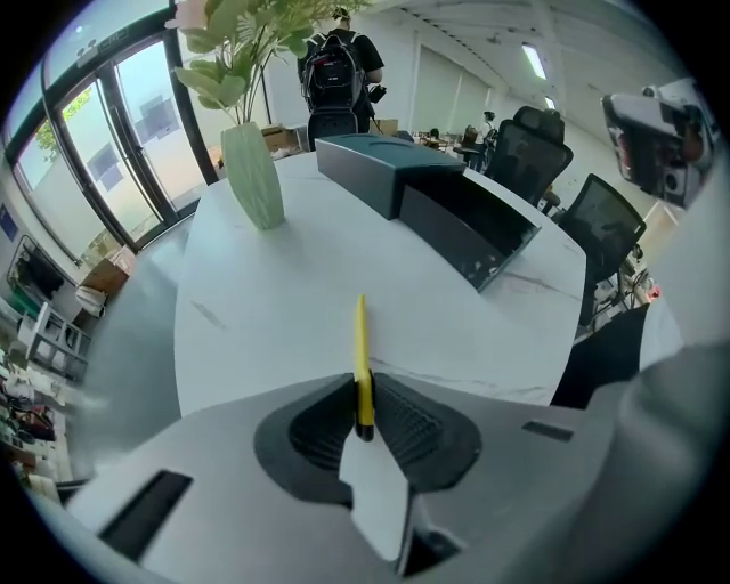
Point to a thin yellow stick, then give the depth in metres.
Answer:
(362, 355), 0.123 metres

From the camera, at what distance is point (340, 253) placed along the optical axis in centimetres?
17.9

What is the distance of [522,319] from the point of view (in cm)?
13.7

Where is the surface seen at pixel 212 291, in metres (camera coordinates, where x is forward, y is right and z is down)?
(0.148, -0.160, 0.001)

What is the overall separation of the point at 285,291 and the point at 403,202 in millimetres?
168

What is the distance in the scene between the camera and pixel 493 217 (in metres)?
0.201

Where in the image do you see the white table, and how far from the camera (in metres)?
(286, 309), 0.140 metres

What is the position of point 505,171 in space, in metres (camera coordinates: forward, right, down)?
(0.817, 0.947, -0.798)

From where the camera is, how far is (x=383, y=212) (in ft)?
0.706

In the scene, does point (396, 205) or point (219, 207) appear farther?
point (219, 207)

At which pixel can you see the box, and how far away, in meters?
[382,165], 0.172 meters

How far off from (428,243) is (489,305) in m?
0.094

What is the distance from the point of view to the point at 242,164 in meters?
0.130

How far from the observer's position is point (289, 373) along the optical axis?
11.1cm

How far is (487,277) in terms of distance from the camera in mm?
139

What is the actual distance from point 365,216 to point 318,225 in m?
0.063

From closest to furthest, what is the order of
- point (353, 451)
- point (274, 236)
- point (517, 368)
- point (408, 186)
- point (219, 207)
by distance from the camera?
point (353, 451) → point (517, 368) → point (408, 186) → point (274, 236) → point (219, 207)

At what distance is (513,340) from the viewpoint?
12.6 centimetres

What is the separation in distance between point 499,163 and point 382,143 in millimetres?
1224

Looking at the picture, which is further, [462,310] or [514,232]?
[514,232]
